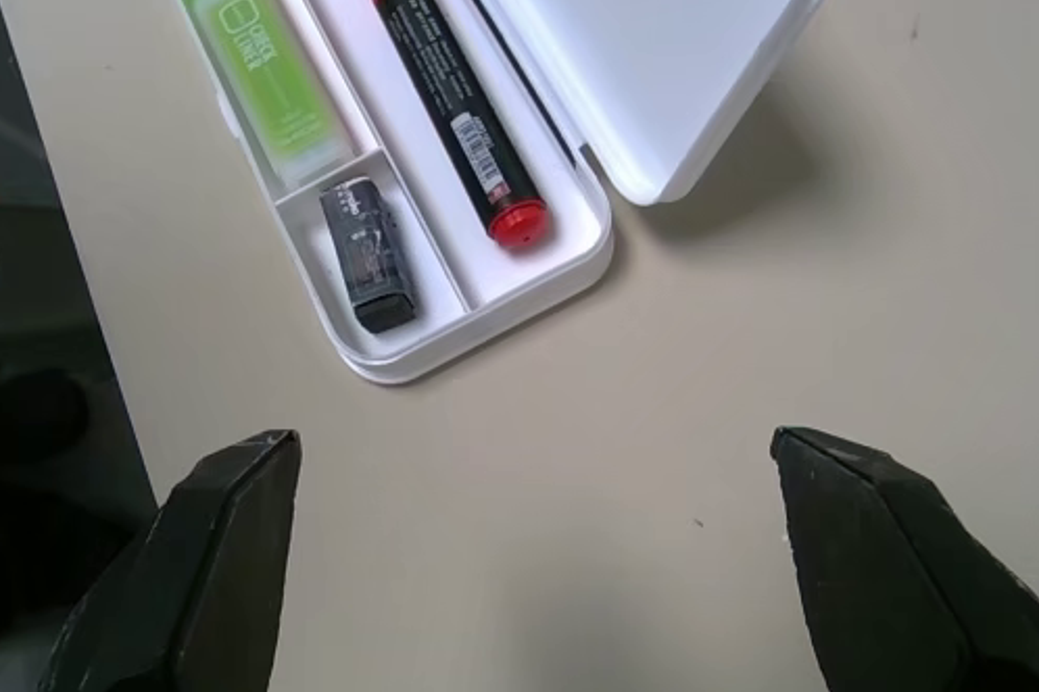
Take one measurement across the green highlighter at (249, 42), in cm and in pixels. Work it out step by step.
Real size ~ 2.6 cm
Opposite edges: (215, 61), (288, 22)
Size in the image = sqrt((288 - 215)**2 + (61 - 22)**2) = 83 px
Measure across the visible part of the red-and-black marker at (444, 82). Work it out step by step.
Real size ~ 1.6 cm
Opposite edges: (421, 95), (470, 70)
Size in the image = sqrt((470 - 421)**2 + (95 - 70)**2) = 55 px
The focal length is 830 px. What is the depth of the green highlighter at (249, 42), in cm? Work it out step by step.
Depth = focal length * real size / size in the image = 830 * 2.6 / 83 = 26.0 cm
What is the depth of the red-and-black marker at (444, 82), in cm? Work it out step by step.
Depth = focal length * real size / size in the image = 830 * 1.6 / 55 = 24.1 cm
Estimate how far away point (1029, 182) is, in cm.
21.7
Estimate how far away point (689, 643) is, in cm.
20.4
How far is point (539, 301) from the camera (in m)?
0.23
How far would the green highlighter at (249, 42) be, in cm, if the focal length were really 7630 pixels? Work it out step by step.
Depth = focal length * real size / size in the image = 7630 * 2.6 / 83 = 239.0 cm
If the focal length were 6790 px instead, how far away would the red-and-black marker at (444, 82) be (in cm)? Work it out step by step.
Depth = focal length * real size / size in the image = 6790 * 1.6 / 55 = 197.5 cm
